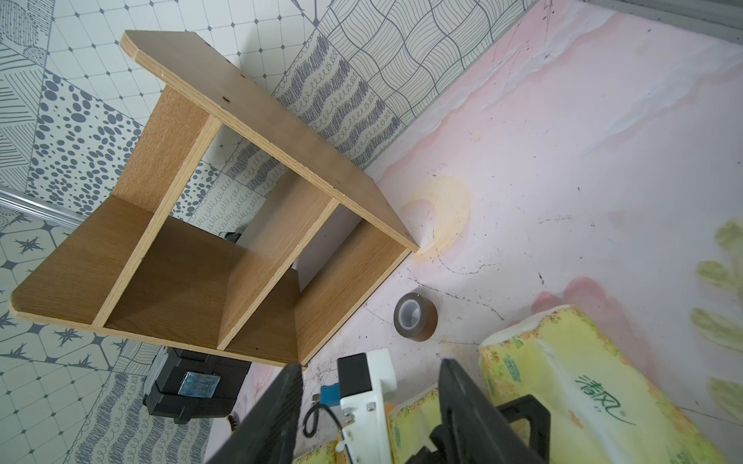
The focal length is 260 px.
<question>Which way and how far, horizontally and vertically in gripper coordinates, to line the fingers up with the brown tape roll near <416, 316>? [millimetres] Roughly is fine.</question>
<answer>63 right; 166 down</answer>
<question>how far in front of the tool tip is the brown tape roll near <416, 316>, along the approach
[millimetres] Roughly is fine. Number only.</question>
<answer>198</answer>
